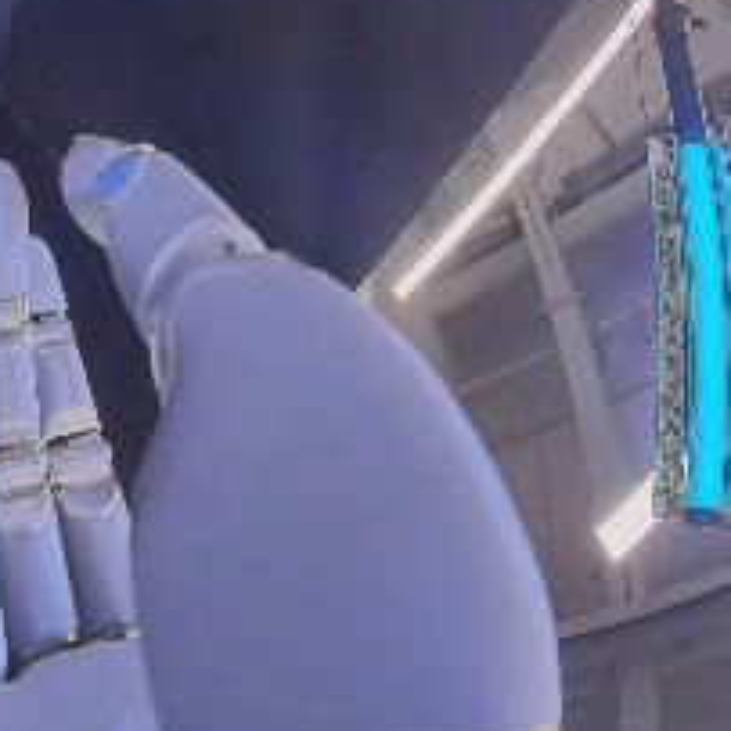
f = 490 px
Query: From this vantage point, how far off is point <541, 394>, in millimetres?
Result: About 2711 millimetres.
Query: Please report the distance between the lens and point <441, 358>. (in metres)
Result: I'd say 3.015 metres.
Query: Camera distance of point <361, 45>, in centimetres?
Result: 88.7 centimetres, roughly.
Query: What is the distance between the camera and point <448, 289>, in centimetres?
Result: 306.8 centimetres or so.
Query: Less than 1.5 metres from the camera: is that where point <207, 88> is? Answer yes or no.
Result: yes
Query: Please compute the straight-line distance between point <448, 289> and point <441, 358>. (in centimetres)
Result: Around 34.0 centimetres.
